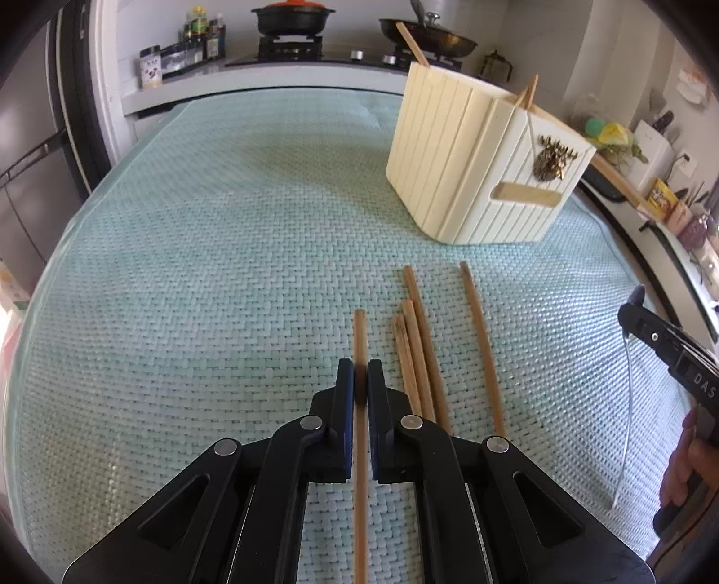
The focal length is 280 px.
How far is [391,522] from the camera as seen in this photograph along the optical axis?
10.0cm

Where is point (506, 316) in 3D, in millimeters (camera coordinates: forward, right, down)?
(181, 108, 13)

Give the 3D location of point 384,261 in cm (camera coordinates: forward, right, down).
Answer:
(19.7, 2.0, -2.6)

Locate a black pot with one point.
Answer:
(291,17)

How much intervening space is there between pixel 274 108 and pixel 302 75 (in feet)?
0.531

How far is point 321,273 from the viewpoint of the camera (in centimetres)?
18.2

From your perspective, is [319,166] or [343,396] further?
[319,166]

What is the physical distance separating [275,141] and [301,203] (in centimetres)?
14.2

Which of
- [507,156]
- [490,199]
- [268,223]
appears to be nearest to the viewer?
[507,156]

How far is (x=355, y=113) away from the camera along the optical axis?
0.391 metres

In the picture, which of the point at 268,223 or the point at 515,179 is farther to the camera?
the point at 268,223

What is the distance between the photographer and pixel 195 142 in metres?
0.284

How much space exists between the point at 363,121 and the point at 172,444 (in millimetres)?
455

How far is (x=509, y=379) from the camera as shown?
15.2cm

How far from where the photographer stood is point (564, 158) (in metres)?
0.152

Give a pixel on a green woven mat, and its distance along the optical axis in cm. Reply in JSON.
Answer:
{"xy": [201, 247], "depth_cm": 18.2}

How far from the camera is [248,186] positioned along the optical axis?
229 mm

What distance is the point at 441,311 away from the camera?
0.177m

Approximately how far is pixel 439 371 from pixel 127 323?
0.201m
